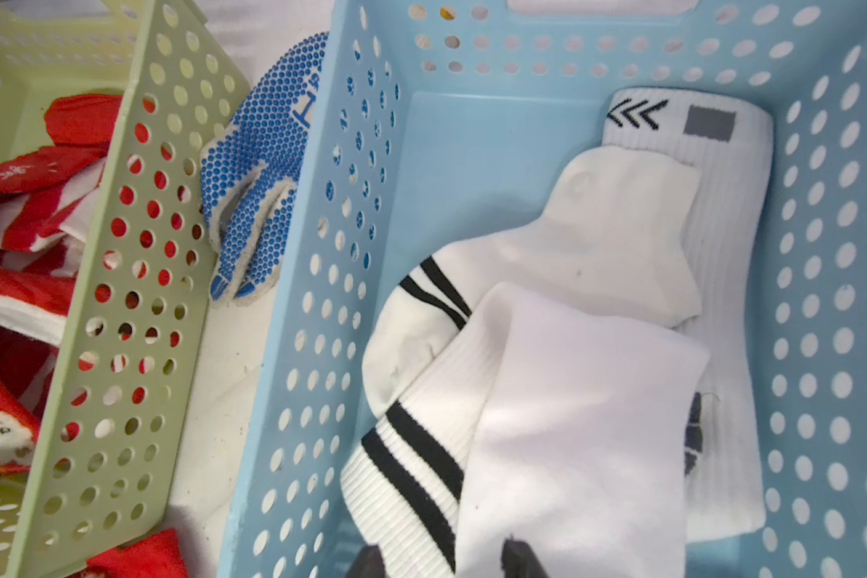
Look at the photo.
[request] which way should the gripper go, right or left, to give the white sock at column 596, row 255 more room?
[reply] left
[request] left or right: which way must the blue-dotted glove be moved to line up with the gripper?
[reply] right
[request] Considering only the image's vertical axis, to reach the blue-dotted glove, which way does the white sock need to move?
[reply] up
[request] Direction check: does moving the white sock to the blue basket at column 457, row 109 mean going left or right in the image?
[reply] left
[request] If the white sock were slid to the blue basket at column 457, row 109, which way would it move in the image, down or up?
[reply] up
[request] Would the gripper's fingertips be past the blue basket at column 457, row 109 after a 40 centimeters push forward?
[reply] Yes
